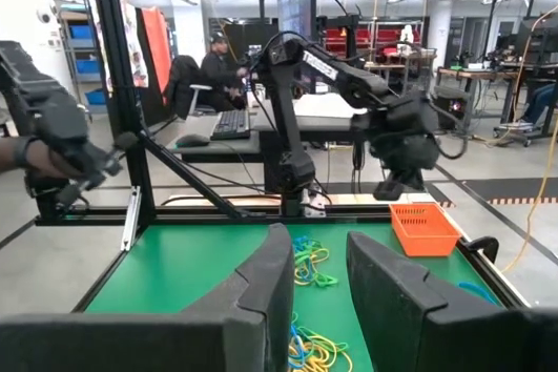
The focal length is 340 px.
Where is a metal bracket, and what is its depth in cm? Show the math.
Position in the image: (136, 194)
Edge pixels: (126, 250), (137, 186)
Apparent size = √((137 − 126)² + (250 − 186)²) = 65 px
Real size ≈ 14.8 cm
Depth = focal length × real size ÷ apparent size = 340 × 14.8 ÷ 65 = 77.4 cm
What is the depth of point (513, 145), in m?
4.153
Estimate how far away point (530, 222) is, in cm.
242.8
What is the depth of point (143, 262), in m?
0.696
